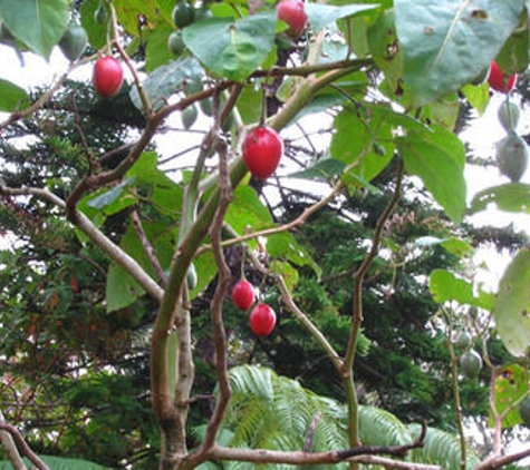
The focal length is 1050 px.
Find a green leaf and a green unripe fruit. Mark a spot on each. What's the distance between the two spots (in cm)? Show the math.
Green leaf: pixel (437, 166), depth ≈ 138.8 cm
Green unripe fruit: pixel (512, 156), depth ≈ 127.1 cm
Difference in the image plane ≈ 7.1 cm
Depth difference = 138.8 - 127.1 = 11.7 cm
Distance = √(difference in the image plane² + depth difference²) = √(7.1² + 11.7²) = 13.7 cm
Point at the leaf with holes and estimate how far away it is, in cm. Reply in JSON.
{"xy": [232, 43], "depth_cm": 104.1}
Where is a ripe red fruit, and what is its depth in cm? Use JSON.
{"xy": [262, 152], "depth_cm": 117.4}
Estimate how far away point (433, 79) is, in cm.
96.0
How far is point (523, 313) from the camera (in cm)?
159.2
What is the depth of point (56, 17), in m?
1.108
